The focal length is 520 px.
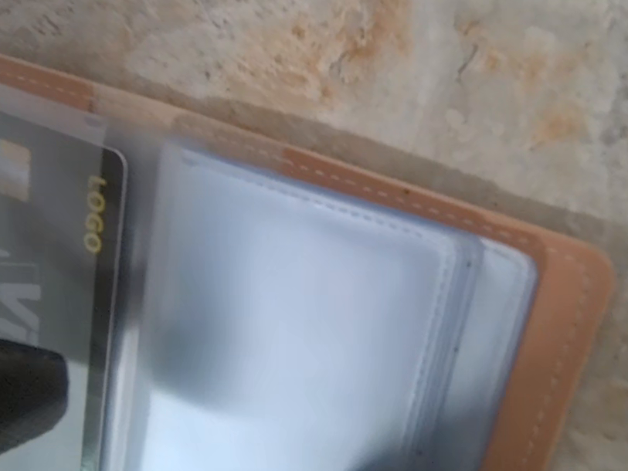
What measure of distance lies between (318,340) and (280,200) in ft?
0.084

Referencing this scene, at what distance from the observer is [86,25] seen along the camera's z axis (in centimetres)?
11.4

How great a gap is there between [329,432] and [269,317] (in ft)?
0.078

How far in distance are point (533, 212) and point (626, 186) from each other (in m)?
0.015

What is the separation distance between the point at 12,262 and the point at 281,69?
7.6 centimetres

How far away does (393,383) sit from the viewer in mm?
95

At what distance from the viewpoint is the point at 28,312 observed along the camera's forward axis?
0.421 ft

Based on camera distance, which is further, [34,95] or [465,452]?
[34,95]

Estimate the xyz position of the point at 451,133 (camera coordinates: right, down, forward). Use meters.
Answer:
(0.024, -0.016, 0.086)

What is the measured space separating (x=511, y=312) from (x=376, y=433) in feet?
0.111

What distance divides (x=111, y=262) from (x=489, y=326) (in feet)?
0.256

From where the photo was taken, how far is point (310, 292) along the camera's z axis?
0.098 metres

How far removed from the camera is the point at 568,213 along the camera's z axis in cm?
8.1

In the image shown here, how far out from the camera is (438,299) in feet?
0.292

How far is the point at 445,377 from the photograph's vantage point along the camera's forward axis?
91mm

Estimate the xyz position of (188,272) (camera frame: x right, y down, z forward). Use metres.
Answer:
(-0.024, 0.007, 0.108)

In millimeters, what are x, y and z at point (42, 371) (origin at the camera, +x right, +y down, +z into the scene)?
(-56, 27, 118)

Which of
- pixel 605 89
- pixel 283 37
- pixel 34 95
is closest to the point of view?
pixel 605 89

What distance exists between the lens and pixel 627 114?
0.244 feet

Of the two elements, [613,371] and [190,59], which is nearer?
[613,371]

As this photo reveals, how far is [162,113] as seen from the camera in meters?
0.108

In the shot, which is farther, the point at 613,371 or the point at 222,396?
the point at 222,396

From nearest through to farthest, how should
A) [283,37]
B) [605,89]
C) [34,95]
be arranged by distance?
1. [605,89]
2. [283,37]
3. [34,95]
